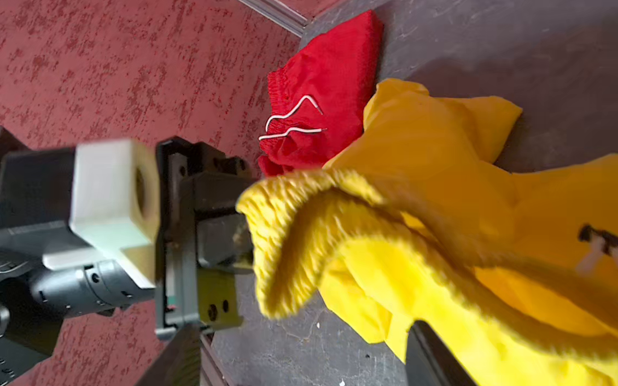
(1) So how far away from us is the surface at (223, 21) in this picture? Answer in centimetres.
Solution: Maybe 82.6 centimetres.
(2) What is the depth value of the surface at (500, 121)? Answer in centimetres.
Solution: That's 34.3 centimetres.
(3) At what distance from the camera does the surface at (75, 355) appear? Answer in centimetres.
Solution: Its depth is about 73.2 centimetres.
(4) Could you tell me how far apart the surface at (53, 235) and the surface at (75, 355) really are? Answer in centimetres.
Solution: ~75.9 centimetres
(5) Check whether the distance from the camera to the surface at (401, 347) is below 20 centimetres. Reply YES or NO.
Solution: NO
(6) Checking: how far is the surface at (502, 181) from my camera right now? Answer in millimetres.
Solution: It's roughly 291 millimetres from the lens.
